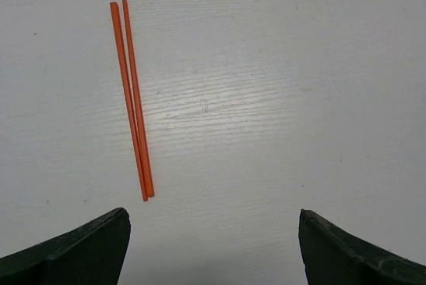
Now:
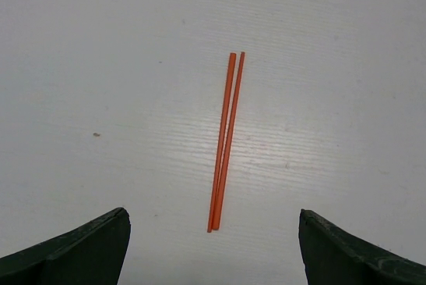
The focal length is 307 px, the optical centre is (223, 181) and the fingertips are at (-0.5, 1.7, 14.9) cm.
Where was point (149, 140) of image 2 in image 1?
[53, 124]
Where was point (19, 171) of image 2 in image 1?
out of view
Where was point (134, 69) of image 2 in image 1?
[8, 49]
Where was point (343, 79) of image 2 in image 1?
[240, 1]
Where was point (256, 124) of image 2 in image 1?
[162, 75]
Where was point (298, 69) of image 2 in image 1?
[190, 2]
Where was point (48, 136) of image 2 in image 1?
out of view
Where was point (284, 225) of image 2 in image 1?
[220, 171]
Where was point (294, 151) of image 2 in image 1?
[209, 92]
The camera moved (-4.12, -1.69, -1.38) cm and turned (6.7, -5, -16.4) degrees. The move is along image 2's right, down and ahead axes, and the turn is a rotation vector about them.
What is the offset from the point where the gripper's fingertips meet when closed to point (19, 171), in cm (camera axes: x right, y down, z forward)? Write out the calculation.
Same point in image 1: out of view, so can't triangulate
Depth ≈ 31.1 cm
Right of the camera ≈ -21.0 cm
Down from the camera ≈ -1.1 cm
From the fingertips = (right, down, depth) − fingertips = (-21.0, -1.1, 31.1) − (-0.5, 1.7, 14.9) = (-20.5, -2.8, 16.2) cm
Is that point where the fingertips would close? no
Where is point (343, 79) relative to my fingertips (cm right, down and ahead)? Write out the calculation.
Same point in image 1: (240, 1)
Lens distortion: small
Without the rotation = (240, 1) rotated by (-6.7, 5, 16.4) degrees = (308, 59)
Disparity in x = 308 − 343 = -35 px
Pixels from centre = 308 − 223 = 85 px
Depth = (focal length × move right − pixels from centre × move ahead) ÷ disparity = (307 × (-4.12) − 85 × (-1.38)) ÷ (-35) = (-1264.84 − (-117.3)) ÷ (-35) = -1147.54 ÷ (-35) = 32.8 cm
Right of the camera ≈ 12.9 cm
Down from the camera ≈ -11.1 cm
From the fingertips = (right, down, depth) − fingertips = (12.9, -11.1, 32.8) − (-0.5, 1.7, 14.9) = (13.4, -12.8, 17.9) cm
Is that point where the fingertips would close? no
